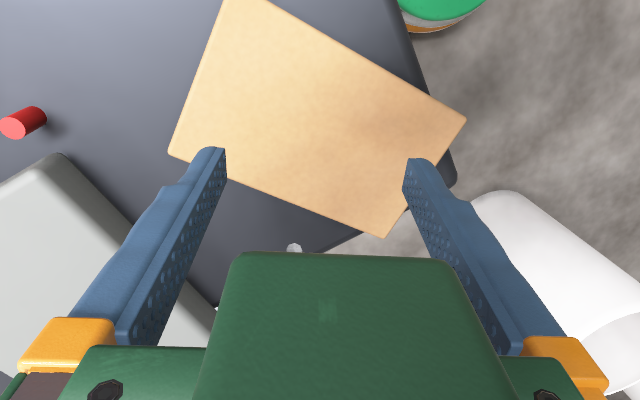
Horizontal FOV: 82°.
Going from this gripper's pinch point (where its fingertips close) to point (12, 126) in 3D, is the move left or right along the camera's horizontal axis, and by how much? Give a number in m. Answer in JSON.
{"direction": "left", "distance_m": 0.212}

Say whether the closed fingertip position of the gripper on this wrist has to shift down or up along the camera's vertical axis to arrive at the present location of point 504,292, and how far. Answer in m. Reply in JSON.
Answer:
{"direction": "down", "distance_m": 0.037}

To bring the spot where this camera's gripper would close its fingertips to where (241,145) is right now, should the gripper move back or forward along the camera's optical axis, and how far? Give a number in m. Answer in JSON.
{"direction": "forward", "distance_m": 0.136}

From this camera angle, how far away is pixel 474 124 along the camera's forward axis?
1.275 meters

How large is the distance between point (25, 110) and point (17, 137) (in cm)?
2.3

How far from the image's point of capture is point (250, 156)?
310 millimetres

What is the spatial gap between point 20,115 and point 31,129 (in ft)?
0.036

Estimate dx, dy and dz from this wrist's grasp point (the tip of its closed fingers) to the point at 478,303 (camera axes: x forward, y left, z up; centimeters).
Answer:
(-7.4, -4.2, -4.0)

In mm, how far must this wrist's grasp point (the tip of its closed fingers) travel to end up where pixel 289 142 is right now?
147

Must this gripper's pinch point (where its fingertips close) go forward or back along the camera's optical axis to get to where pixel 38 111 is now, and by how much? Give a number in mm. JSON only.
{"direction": "forward", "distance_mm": 109}

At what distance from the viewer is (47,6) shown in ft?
0.823

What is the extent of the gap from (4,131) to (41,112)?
3.0cm

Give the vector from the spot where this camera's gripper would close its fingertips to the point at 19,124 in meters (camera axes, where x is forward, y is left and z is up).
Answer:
(0.088, 0.207, 0.038)

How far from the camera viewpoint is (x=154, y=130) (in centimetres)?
30.0

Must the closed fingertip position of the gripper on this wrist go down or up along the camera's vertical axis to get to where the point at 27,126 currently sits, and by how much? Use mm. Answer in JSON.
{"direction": "up", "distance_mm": 38}

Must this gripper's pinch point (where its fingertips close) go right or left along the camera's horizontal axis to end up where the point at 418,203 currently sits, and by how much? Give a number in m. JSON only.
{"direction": "right", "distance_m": 0.041}

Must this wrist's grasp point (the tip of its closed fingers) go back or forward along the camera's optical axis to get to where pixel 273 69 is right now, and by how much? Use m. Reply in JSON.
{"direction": "forward", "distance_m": 0.111}

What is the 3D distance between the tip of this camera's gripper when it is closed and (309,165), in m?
0.154

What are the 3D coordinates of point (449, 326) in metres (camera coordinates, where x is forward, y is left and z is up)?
(0.041, -0.014, -0.014)

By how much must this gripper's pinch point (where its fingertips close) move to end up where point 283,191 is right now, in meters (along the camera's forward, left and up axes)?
(0.162, 0.031, -0.006)
